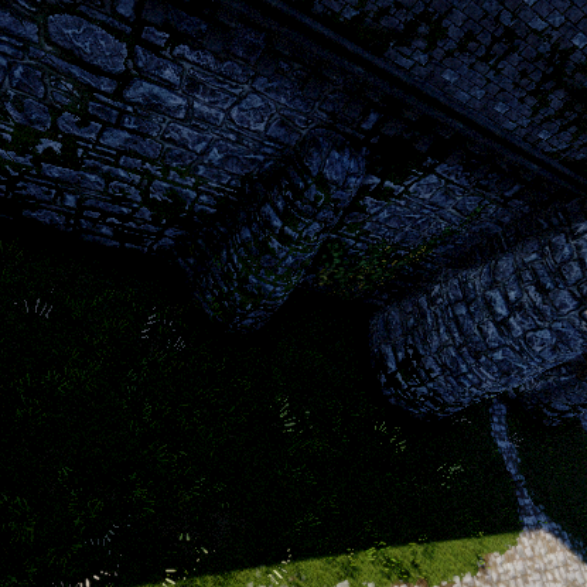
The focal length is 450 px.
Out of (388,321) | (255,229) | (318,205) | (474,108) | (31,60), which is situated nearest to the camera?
(31,60)

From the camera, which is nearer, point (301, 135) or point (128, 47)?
point (128, 47)

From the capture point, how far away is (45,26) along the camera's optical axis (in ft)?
23.6

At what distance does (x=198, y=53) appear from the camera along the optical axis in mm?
7922

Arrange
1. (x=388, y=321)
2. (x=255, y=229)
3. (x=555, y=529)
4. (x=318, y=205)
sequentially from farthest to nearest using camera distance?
(x=555, y=529), (x=388, y=321), (x=255, y=229), (x=318, y=205)

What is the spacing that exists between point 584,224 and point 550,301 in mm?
2102

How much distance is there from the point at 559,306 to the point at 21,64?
12.7 meters

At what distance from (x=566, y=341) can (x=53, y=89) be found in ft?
42.2

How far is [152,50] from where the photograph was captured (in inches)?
305

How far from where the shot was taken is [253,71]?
8.36m

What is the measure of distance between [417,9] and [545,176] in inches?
234

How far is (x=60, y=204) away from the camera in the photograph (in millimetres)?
10649

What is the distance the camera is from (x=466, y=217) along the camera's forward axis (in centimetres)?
1311

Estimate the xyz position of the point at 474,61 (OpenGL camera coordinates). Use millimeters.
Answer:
(3086, 3973, -8240)

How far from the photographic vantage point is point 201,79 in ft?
27.4

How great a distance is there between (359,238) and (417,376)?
4.99 m

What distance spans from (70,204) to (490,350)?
11686 millimetres

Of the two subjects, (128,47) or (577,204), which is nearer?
(128,47)

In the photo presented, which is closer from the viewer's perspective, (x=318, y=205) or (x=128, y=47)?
(x=128, y=47)

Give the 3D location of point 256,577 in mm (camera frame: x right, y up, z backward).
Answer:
(-889, -6671, -10195)

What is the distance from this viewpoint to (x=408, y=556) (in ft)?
41.8

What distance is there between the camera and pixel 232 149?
32.4ft

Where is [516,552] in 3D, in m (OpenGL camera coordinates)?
(7.54, -8.84, -15.35)
